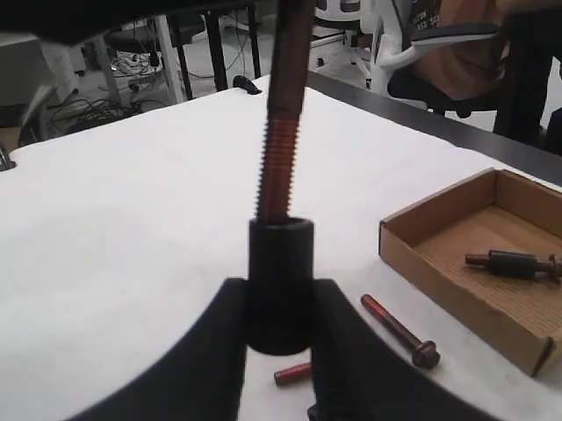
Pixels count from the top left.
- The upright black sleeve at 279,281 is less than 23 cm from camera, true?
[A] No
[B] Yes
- [B]
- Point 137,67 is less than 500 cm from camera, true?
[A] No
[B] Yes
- [B]
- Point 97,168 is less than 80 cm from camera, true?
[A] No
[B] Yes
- [B]
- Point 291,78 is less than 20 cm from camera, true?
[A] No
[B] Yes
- [B]
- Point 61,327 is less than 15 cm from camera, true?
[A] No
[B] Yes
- [A]
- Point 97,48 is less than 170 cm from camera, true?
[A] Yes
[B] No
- [B]
